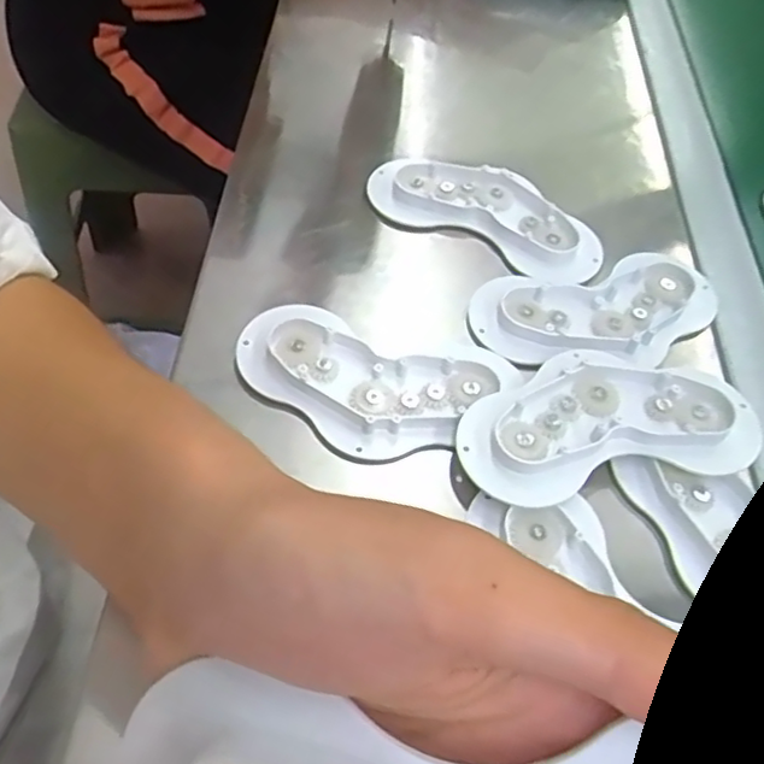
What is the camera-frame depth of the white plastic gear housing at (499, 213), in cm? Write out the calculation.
Opposite edges: (373, 171), (603, 262)
Physical size across the line of sight ≈ 15.5 cm
Size in pixels = √((603 − 373)² + (262 − 171)²) = 247 px
Focal length ≈ 720 px
Depth = focal length × physical size / size in pixels = 720 × 15.5 / 247 = 45.2 cm
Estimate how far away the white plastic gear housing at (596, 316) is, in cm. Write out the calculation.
Opposite edges: (467, 309), (717, 309)
Physical size across the line of sight ≈ 14.4 cm
Size in pixels = 717 − 467 = 250 px
Depth = focal length × physical size / size in pixels = 720 × 14.4 / 250 = 41.5 cm
